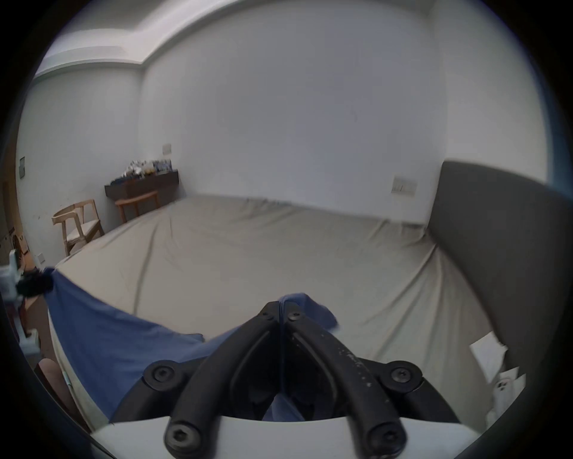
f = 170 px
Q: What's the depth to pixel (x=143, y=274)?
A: 46.1 centimetres from the camera.
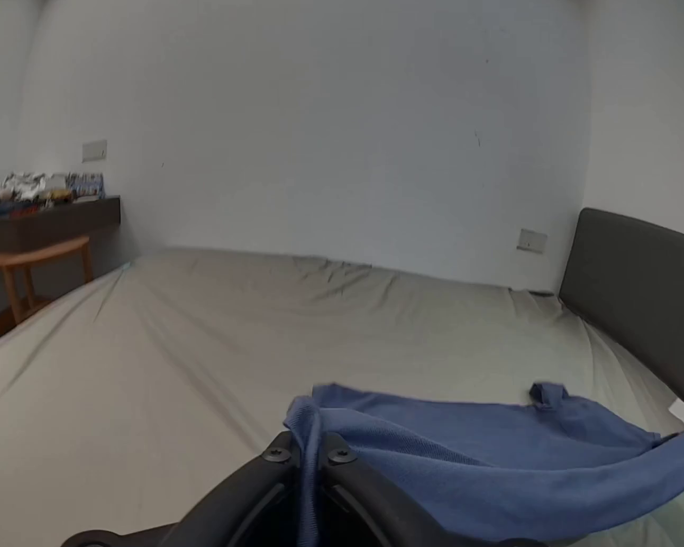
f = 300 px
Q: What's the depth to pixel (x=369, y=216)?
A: 126.2 centimetres from the camera.
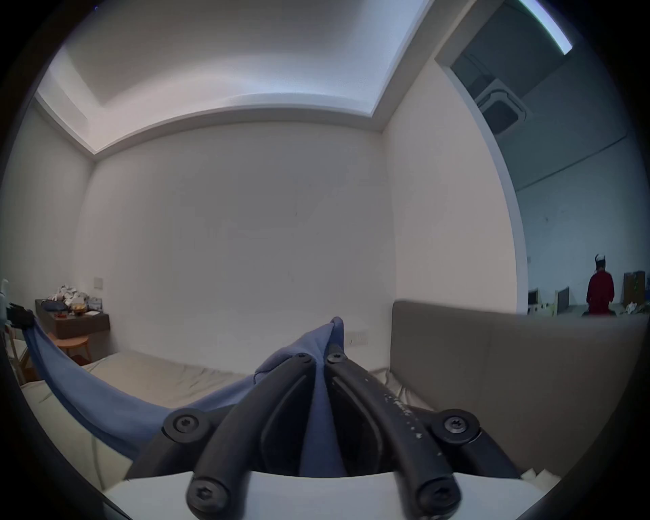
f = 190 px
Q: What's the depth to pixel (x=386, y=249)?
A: 123.5 centimetres from the camera.
